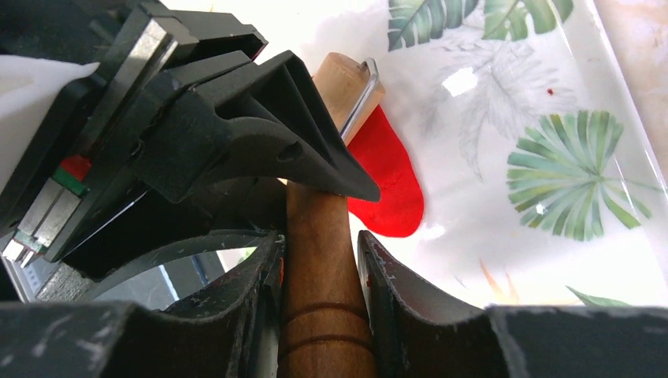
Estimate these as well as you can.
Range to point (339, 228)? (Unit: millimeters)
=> I'd say 131 mm.
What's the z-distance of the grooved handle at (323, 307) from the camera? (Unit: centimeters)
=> Around 10.2 cm.
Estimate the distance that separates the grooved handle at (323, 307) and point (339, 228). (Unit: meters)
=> Estimated: 0.036 m.
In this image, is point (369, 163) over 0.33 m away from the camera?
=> no
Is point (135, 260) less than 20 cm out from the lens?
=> yes
